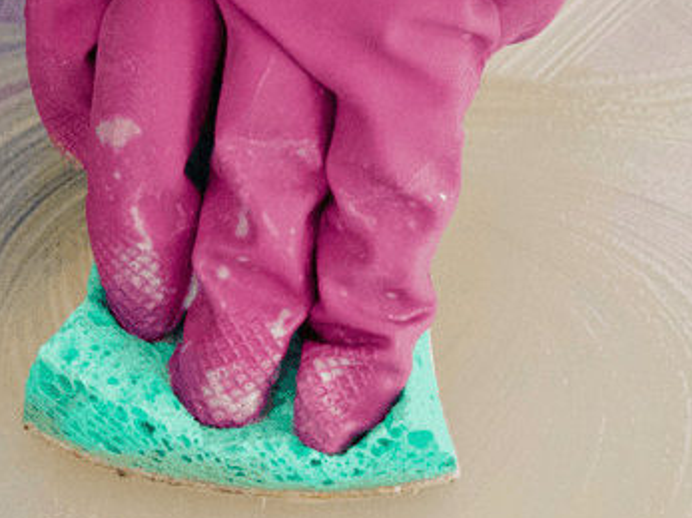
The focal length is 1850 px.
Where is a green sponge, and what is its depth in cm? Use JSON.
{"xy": [254, 457], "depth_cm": 40.6}
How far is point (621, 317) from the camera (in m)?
0.433
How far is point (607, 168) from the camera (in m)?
0.451
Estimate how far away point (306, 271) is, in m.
0.389
